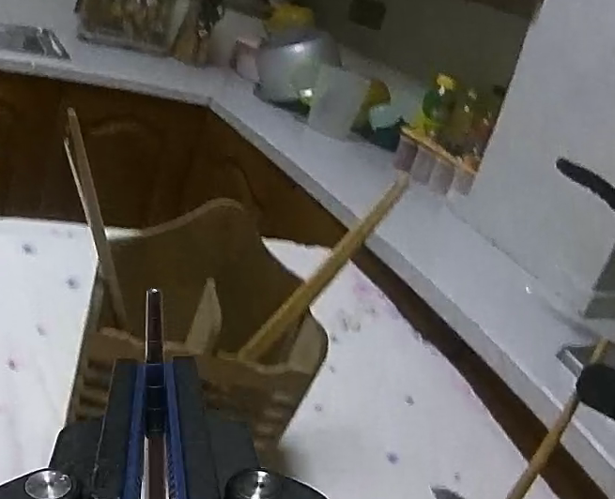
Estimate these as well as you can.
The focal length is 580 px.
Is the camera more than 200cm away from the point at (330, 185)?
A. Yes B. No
B
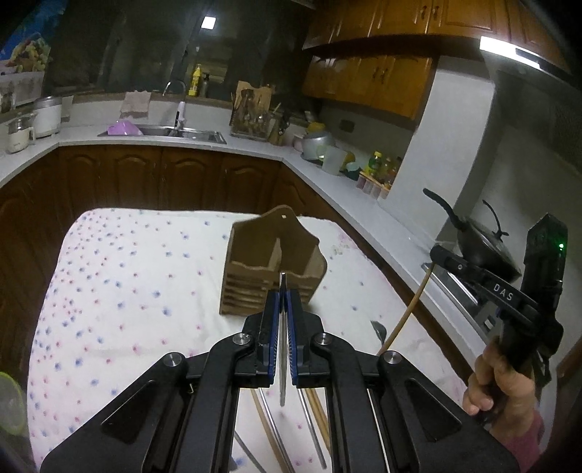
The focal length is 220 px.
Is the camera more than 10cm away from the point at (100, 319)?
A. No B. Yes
B
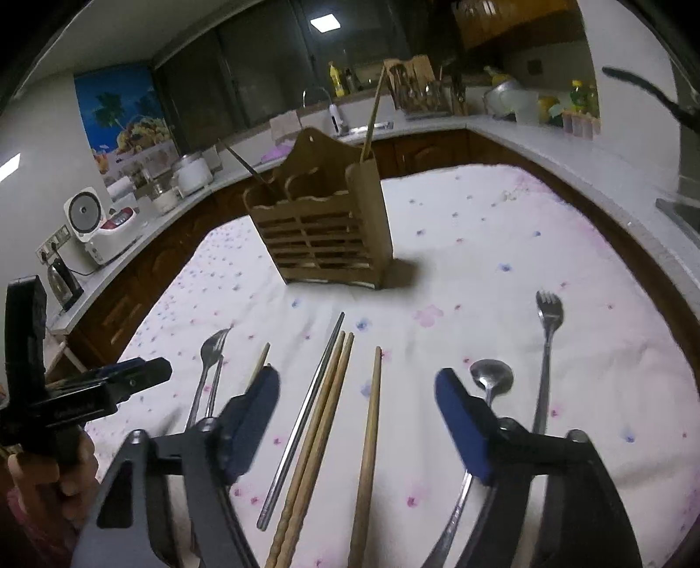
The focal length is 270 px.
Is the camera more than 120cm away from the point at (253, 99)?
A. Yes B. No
A
